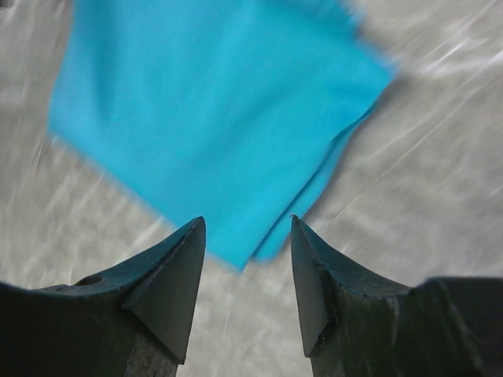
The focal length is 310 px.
**Question:** How far must I push the gripper forward so the fingertips line up with the cloth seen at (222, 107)?
(a) 1.3in
(b) 6.8in
(c) 2.2in
(d) 3.9in
**Answer:** d

**Question:** Can you confirm the cloth lies to the right of the end effector?
(a) Yes
(b) No
**Answer:** b

